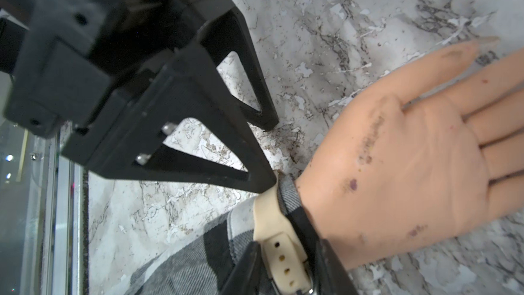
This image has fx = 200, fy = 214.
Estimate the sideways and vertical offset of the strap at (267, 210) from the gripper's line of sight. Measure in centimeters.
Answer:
0.8 centimetres left and 1.5 centimetres up, then it's aligned.
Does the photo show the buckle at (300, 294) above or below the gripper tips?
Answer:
The buckle at (300, 294) appears below the gripper tips in the photo.
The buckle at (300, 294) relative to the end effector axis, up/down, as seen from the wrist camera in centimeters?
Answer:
1.2 centimetres down.
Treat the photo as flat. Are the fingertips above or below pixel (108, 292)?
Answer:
The fingertips appear above pixel (108, 292) in the photo.
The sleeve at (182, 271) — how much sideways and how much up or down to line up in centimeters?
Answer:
Correction is 5.2 centimetres left and 1.4 centimetres down.
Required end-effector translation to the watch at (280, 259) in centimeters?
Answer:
Move the gripper 0.1 centimetres left, 0.0 centimetres down and 0.3 centimetres back.
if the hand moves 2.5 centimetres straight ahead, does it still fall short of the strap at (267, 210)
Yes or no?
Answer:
no
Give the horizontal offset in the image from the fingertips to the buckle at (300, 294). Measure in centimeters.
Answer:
Should be 0.8 centimetres right.
